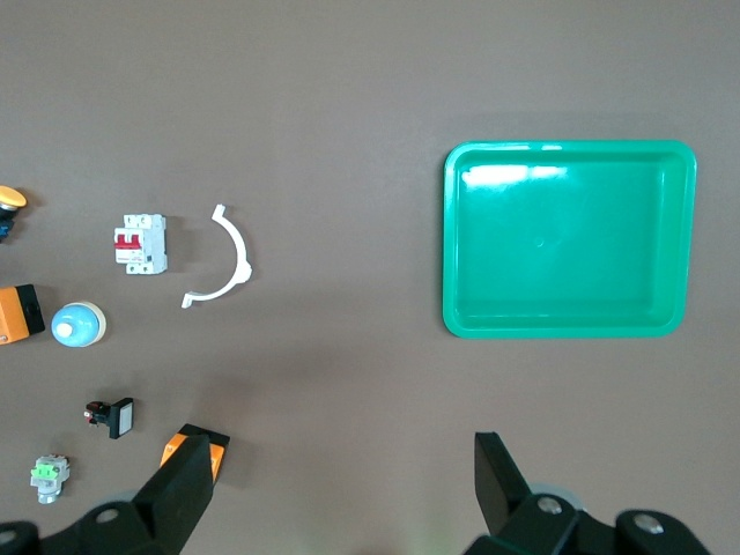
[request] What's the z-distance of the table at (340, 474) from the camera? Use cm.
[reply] Around 67.0 cm.
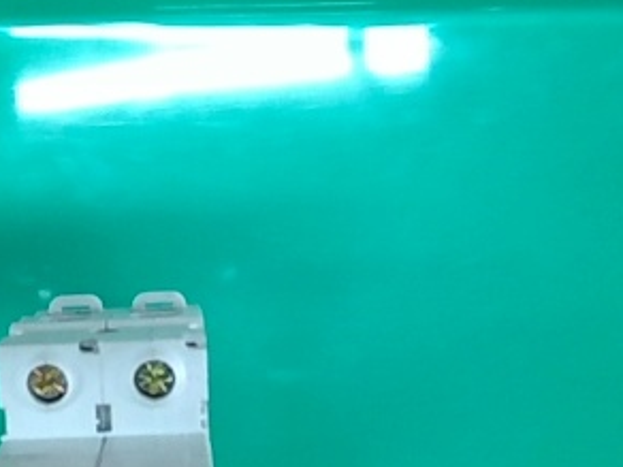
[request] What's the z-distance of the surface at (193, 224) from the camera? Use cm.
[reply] Around 24.2 cm.
